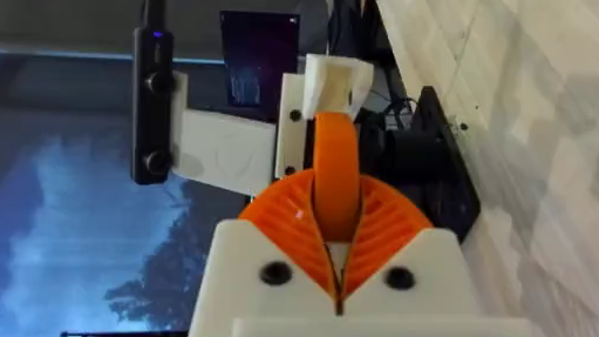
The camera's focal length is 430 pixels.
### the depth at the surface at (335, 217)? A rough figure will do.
0.18 m

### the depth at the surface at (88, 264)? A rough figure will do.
2.75 m

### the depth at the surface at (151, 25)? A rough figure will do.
0.34 m

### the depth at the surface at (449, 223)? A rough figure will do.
0.45 m

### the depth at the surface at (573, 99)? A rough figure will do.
0.28 m

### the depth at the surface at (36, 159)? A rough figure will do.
3.14 m

